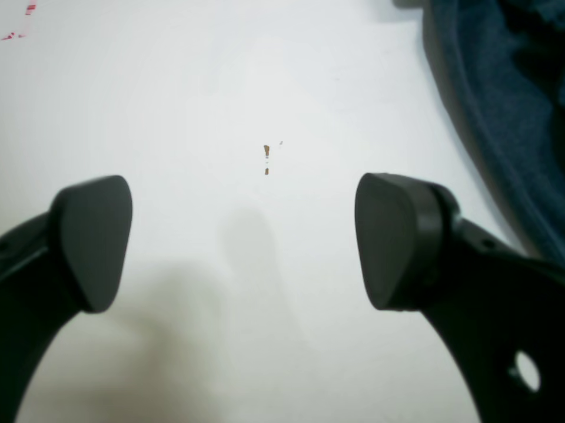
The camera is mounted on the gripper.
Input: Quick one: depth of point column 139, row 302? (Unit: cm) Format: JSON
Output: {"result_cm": 19.5}
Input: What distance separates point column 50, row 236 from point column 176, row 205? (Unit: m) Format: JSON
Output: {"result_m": 0.155}
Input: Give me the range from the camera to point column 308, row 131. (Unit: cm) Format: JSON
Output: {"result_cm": 22.9}
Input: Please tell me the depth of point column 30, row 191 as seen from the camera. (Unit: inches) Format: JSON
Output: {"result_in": 9.0}
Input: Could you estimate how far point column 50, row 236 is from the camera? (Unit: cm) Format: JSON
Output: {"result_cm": 6.4}
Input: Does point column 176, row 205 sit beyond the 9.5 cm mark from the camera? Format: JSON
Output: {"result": true}
